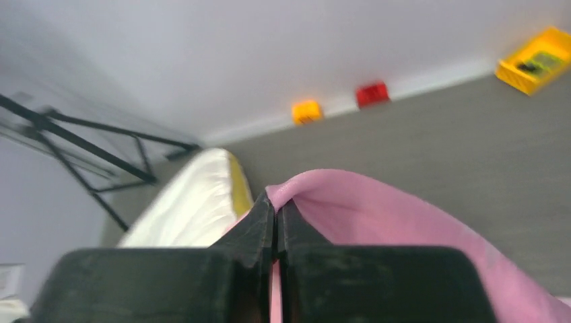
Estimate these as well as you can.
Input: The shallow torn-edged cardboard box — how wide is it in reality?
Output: Not in the image
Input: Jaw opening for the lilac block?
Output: Not visible
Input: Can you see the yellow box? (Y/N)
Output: Y
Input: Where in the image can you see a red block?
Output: (372, 94)
